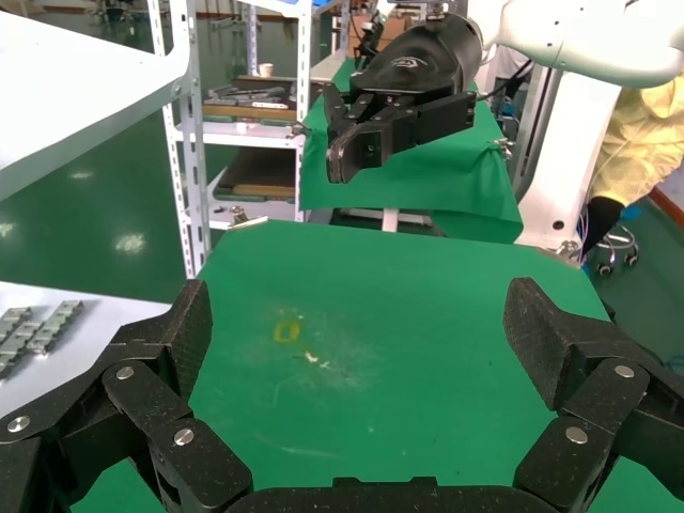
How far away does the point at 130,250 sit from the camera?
1.955m

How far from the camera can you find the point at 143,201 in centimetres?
231.8

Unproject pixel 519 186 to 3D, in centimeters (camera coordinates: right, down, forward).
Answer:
(65.3, -25.7, 173.7)

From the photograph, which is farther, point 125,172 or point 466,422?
point 125,172

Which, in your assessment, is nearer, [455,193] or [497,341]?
[497,341]

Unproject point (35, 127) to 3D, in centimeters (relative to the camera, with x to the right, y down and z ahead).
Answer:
(-27.7, -11.7, 40.9)

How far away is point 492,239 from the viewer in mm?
1288

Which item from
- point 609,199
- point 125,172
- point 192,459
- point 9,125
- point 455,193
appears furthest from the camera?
point 125,172

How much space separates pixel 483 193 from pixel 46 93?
1.020m

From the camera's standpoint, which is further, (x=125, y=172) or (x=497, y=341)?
(x=125, y=172)

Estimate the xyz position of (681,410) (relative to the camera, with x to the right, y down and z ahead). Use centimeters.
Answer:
(7.2, 3.3, 10.0)

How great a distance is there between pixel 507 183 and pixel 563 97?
1.814 feet

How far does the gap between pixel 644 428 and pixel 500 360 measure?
1.568 feet

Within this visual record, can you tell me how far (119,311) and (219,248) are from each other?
0.190m

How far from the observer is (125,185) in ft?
8.040

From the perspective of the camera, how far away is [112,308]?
0.716 meters

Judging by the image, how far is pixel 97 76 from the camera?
1.772ft

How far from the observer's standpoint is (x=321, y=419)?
18.21 inches

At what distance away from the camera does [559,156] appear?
1.612m

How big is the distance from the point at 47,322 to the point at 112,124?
1.210 feet

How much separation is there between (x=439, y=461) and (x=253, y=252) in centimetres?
39.8

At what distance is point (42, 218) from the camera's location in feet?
6.925

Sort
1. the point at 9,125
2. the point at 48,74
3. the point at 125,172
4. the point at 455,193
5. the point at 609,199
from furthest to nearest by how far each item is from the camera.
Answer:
the point at 125,172
the point at 609,199
the point at 455,193
the point at 48,74
the point at 9,125
